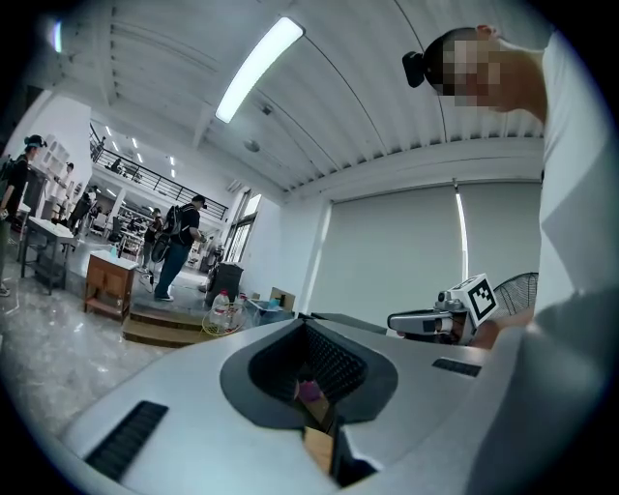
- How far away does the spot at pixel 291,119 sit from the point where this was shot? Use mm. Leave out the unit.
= 1378
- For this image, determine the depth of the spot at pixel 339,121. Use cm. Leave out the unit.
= 128.9
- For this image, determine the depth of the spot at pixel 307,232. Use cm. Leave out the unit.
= 227.0
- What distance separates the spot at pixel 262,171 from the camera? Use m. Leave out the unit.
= 2.511
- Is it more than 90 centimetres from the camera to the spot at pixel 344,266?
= Yes
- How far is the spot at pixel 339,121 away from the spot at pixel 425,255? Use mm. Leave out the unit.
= 1690
